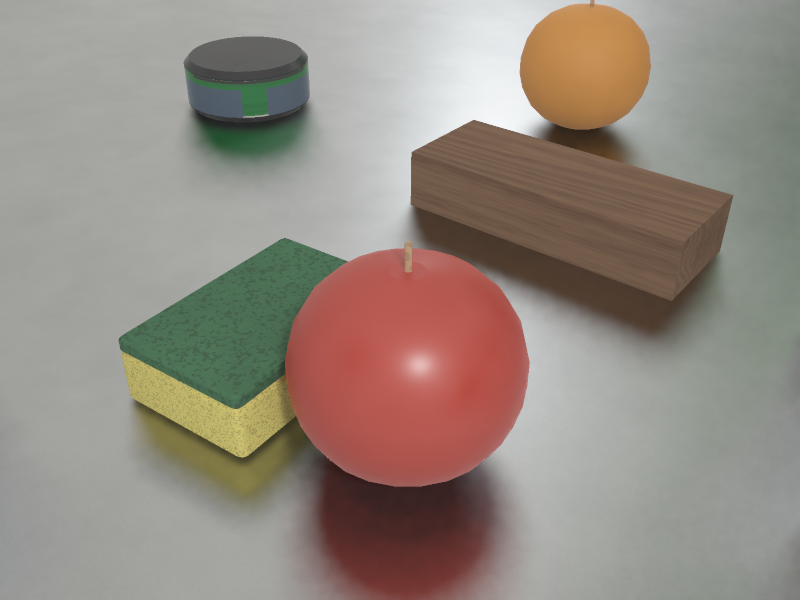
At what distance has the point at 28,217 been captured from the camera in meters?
0.474

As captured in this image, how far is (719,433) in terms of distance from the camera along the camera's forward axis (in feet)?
1.090

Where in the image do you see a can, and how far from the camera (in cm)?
[247, 78], 56.7 cm

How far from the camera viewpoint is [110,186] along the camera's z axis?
50.6 centimetres

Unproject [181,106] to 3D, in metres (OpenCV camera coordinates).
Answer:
(-0.154, -0.136, 0.611)

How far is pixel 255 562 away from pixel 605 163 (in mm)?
284

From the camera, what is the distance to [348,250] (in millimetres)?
446

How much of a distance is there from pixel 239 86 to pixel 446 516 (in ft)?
1.202

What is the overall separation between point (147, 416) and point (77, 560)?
7.0cm

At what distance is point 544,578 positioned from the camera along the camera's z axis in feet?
0.904

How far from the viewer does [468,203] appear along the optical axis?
46.1 centimetres

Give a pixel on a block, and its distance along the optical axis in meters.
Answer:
[572, 205], 0.420 meters

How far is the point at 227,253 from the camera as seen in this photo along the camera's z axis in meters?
0.443

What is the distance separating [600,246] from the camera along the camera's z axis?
0.420 m

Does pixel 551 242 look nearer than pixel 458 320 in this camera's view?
No

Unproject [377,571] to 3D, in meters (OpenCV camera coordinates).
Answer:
(-0.007, 0.087, 0.277)

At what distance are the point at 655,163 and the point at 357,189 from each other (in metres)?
0.186

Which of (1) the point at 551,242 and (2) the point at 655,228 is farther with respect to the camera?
(1) the point at 551,242

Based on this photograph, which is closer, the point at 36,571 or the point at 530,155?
the point at 36,571
